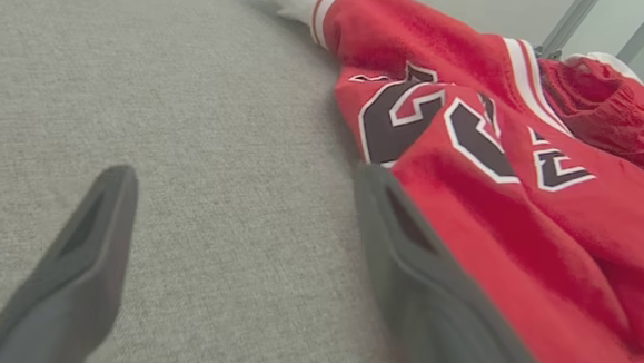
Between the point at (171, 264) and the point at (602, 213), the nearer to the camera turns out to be the point at (171, 264).
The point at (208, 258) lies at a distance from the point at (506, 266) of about 0.114 metres.
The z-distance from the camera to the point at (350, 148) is 0.284 metres.
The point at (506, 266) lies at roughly 0.222 metres from the camera.
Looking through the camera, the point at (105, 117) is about 0.220 metres away.
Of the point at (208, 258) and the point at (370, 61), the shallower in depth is the point at (208, 258).
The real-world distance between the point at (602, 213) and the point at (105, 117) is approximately 0.219 metres.
